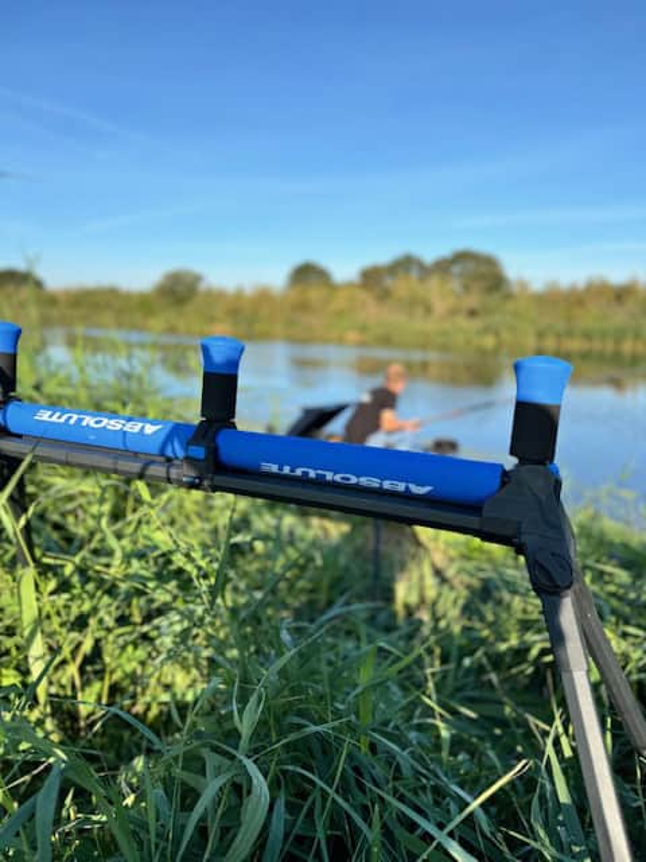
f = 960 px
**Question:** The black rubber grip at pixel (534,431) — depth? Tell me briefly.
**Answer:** Depth: 74.3cm.

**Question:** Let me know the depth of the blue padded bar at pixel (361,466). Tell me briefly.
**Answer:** 77.2cm from the camera.

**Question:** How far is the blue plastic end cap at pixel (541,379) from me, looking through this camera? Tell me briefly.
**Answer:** It's 73.3cm away.

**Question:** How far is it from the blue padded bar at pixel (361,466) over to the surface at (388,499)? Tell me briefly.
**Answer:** Roughly 3.4cm in a straight line.

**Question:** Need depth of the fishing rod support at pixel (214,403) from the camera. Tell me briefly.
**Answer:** Approximately 84.3cm.

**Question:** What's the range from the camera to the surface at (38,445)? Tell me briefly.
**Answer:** Close to 90.5cm.

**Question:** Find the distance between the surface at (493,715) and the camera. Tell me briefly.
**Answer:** Maybe 118.6cm.

